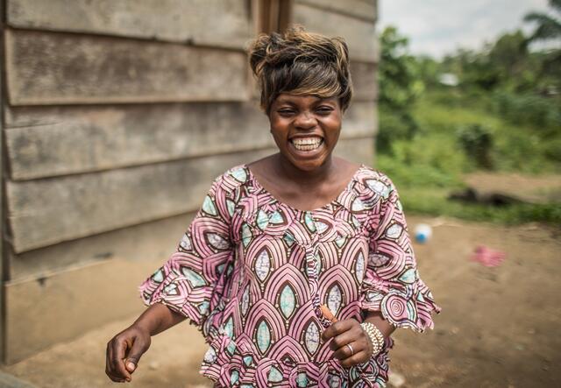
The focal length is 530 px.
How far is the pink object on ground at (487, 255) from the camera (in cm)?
510.2
